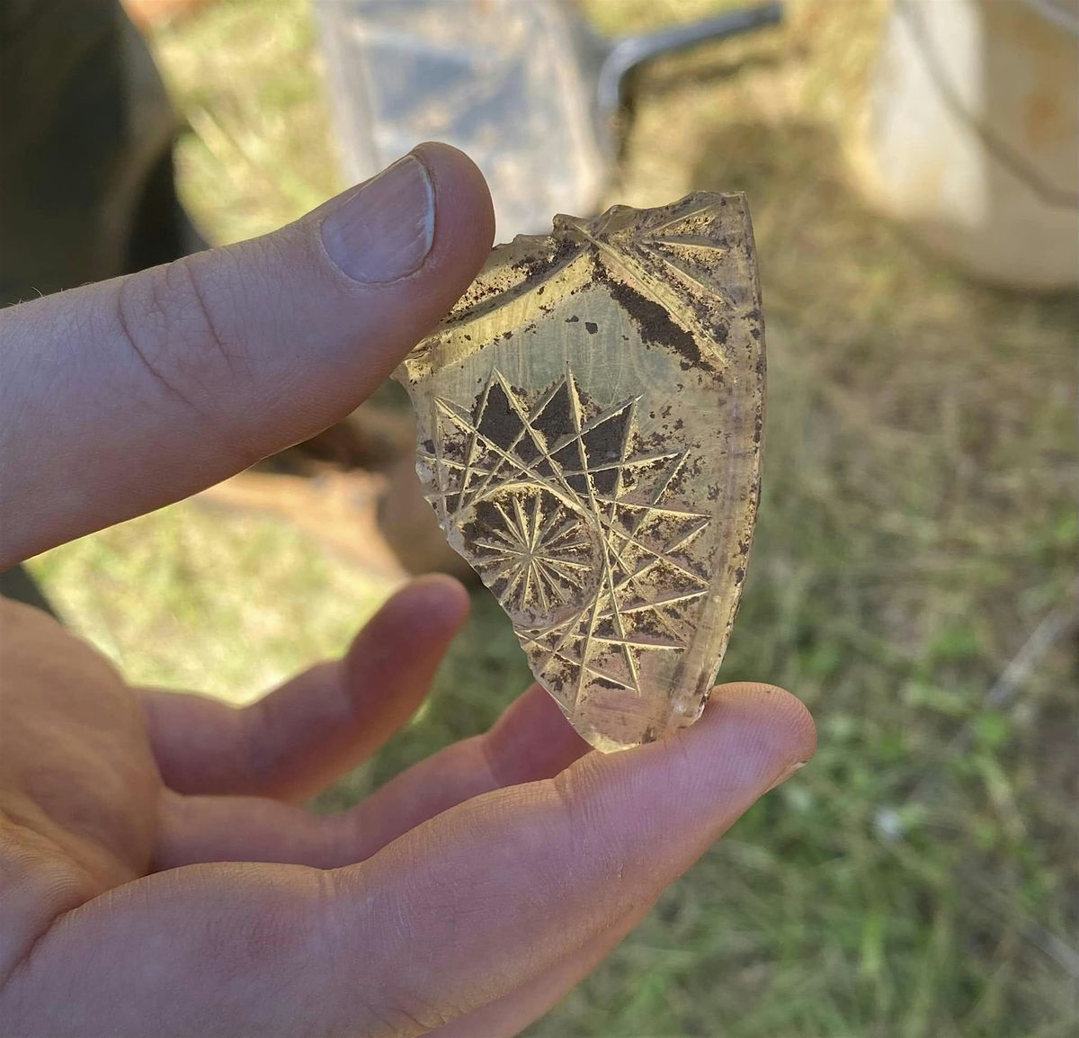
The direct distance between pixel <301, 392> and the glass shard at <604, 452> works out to 2 in.
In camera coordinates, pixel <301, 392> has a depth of 8 in.
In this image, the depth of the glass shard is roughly 9 in.
